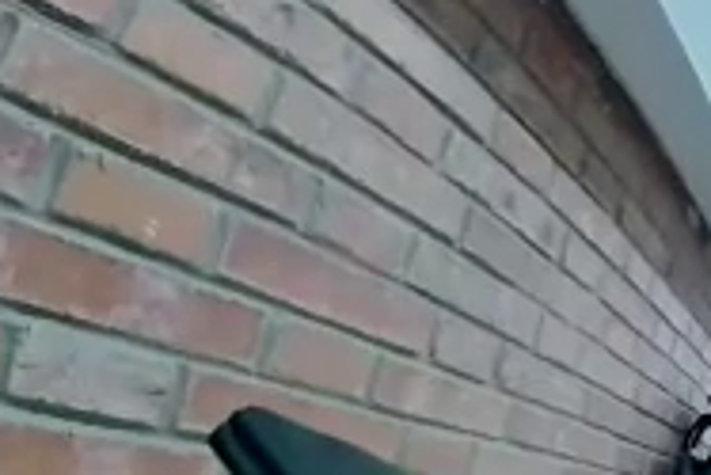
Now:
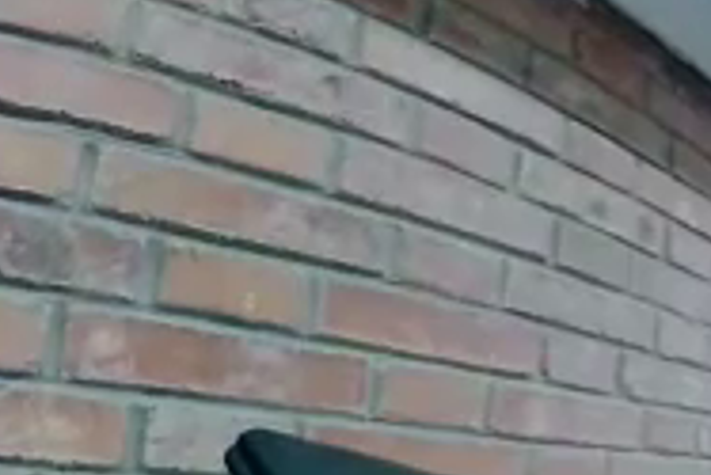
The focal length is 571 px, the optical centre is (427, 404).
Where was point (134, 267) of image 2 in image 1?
[32, 166]
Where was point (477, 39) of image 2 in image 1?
[435, 8]
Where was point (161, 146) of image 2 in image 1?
[91, 36]
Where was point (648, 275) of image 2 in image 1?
[540, 276]
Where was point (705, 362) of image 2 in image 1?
[574, 368]
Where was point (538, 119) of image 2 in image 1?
[474, 101]
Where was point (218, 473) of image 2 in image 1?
[88, 410]
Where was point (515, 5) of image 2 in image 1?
out of view
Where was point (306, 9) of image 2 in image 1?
out of view
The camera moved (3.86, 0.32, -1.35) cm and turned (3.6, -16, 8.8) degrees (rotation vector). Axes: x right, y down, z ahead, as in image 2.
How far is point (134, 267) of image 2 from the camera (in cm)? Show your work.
In image 1: (32, 166)
Lens distortion: too large to triangulate
Depth ≈ 36.7 cm
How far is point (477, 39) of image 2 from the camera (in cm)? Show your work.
In image 1: (435, 8)
Lens distortion: too large to triangulate
Depth ≈ 49.6 cm
